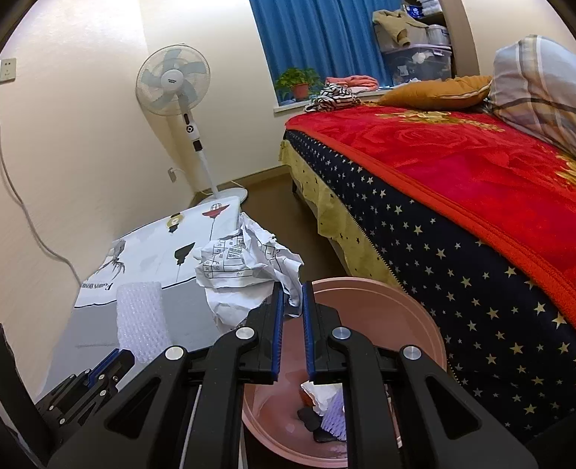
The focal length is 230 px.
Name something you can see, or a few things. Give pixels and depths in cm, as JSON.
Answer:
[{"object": "pink bin", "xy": [397, 318], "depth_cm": 27.8}, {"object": "bed", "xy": [479, 183], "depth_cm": 18.3}]

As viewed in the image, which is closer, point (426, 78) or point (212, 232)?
point (212, 232)

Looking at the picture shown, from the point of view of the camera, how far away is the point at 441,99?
52.4cm

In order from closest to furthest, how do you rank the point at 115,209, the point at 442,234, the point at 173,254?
the point at 442,234 < the point at 173,254 < the point at 115,209

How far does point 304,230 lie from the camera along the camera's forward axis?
3.606 ft

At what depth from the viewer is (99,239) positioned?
1.857 feet

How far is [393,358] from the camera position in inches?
2.61

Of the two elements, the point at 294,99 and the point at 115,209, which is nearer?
the point at 115,209

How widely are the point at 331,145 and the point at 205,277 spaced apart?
1.309ft

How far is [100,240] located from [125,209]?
0.737ft

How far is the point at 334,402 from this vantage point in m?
0.311

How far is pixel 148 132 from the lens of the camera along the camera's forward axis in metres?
1.043

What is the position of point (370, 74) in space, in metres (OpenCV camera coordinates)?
(0.853, -1.666, 1.864)

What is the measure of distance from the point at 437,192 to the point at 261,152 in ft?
5.015

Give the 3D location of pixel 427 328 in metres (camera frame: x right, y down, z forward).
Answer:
(0.168, 0.113, 0.224)

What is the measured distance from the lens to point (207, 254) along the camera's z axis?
16.2cm

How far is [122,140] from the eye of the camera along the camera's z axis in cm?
77.8

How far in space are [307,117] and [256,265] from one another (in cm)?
89.3
